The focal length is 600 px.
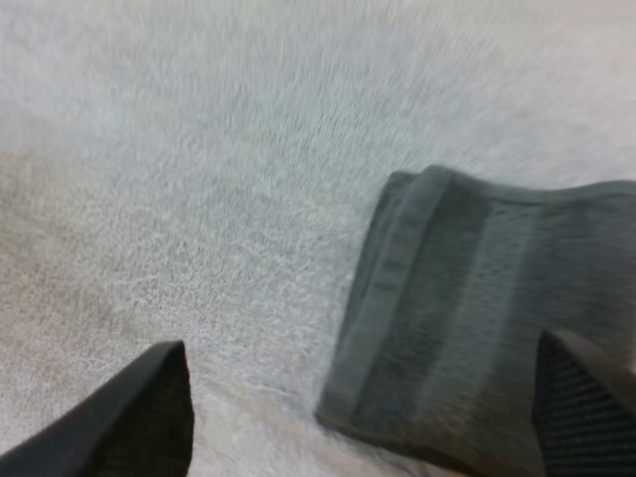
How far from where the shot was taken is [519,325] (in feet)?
0.960

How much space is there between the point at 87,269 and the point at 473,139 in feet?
0.804

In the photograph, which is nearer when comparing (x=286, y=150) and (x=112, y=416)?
(x=112, y=416)

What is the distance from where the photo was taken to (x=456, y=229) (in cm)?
31.5

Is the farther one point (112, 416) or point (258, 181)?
point (258, 181)

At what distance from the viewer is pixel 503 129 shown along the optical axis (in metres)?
0.334

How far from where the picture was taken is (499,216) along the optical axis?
0.313 m

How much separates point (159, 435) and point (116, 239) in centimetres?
30.3

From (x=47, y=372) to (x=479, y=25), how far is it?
1.078 ft

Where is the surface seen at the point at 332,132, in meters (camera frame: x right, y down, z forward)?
(0.004, -0.068, 0.358)

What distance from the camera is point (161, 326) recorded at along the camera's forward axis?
0.353 metres

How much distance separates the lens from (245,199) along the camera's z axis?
1.171ft

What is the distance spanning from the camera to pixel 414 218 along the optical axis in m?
0.318

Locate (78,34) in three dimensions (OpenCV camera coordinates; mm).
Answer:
(-177, -154, 438)

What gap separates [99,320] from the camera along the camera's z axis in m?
0.368

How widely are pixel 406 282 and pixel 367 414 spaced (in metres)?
0.069

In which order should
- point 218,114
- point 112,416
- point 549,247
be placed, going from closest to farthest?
point 112,416
point 549,247
point 218,114

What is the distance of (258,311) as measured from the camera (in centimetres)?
34.0

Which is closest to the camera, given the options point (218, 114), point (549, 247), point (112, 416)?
point (112, 416)

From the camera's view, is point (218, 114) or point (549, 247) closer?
point (549, 247)

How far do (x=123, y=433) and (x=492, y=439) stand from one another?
234 mm

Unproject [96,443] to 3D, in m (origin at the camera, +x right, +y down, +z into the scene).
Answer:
(-0.028, 0.024, 0.074)

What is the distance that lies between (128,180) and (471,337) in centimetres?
23.2
